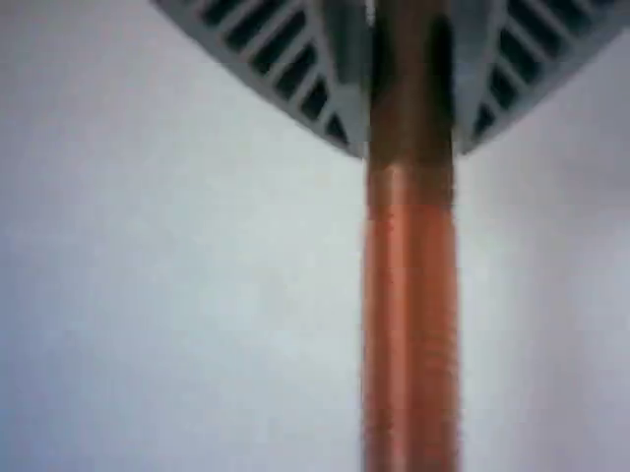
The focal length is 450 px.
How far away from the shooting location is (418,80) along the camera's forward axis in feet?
0.294

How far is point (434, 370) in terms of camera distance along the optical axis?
8.7 cm

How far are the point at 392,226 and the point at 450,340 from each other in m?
0.026

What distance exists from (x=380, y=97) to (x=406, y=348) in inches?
1.99

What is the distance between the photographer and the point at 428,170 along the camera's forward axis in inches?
3.51

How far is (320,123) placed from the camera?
0.284ft

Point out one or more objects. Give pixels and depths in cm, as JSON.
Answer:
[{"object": "copper bolt", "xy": [408, 316], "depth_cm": 8.7}]

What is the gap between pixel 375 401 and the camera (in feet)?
0.289

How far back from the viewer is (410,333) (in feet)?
0.285

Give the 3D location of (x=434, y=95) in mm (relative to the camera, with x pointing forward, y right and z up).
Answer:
(90, 26, 27)

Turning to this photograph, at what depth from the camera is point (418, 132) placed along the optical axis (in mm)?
89

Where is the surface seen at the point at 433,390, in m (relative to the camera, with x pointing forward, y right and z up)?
(0.086, 0.025, -0.031)

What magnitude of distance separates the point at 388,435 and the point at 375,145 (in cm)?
5.7

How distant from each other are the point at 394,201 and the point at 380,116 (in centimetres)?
1.8

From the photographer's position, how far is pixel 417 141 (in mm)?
89
